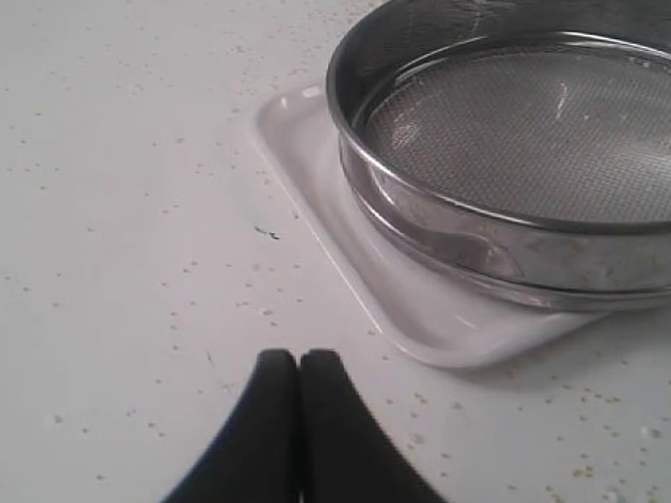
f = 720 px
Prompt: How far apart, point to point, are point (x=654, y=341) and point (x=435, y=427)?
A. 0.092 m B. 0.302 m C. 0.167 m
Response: A.

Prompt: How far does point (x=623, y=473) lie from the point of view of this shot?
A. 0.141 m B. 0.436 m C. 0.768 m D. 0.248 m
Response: D.

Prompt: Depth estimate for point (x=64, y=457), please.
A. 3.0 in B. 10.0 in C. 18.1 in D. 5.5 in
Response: B.

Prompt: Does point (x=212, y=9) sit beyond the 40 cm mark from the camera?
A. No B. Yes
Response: B.

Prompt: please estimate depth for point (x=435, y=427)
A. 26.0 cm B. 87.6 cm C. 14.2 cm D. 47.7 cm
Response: A.

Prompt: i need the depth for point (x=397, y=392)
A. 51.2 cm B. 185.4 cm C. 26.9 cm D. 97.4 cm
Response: C.

